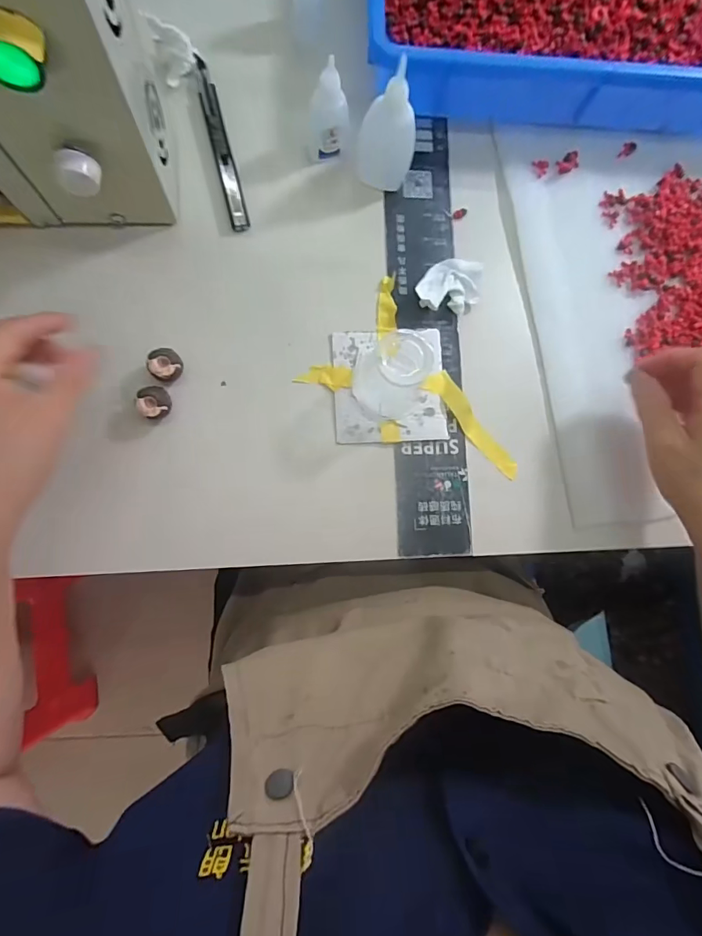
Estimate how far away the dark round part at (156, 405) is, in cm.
33.8
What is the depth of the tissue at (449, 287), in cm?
37.6
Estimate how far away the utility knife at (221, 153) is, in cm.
36.6
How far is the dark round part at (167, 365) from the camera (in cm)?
34.2
